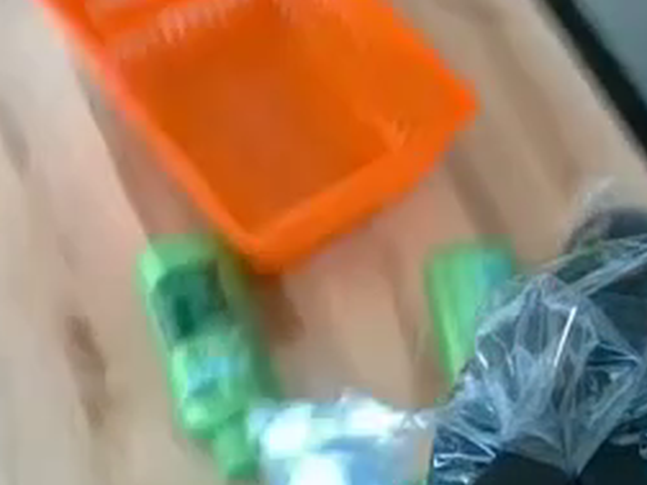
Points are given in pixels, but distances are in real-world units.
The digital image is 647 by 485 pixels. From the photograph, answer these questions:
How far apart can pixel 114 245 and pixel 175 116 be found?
6.3cm

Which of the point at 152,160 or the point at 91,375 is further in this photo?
the point at 152,160

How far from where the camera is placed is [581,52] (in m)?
0.43

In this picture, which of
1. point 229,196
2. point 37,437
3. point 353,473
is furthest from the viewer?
point 229,196

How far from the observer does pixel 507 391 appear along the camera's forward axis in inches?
4.13

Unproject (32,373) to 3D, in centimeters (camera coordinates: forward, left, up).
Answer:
(34.4, 11.1, -5.2)

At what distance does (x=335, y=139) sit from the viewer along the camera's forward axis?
0.39m

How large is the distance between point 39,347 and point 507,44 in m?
0.26

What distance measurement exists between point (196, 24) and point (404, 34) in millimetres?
106

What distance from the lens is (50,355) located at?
347 mm

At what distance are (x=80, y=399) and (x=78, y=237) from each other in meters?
0.07

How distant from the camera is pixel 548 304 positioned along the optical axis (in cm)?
10.8

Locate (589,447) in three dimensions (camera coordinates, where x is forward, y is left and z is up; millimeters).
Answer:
(90, -30, -23)

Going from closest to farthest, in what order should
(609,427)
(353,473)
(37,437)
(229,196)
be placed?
(609,427)
(353,473)
(37,437)
(229,196)

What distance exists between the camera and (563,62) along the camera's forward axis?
0.43m

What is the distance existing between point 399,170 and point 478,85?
3.96 inches

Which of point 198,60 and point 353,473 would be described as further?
point 198,60

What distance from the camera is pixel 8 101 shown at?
1.351 feet

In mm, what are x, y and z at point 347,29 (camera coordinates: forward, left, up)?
(379, -12, 92)

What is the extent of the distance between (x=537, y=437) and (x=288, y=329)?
0.26m

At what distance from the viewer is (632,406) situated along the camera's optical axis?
0.10 m

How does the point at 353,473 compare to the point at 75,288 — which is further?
the point at 75,288

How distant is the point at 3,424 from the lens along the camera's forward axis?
1.093 feet
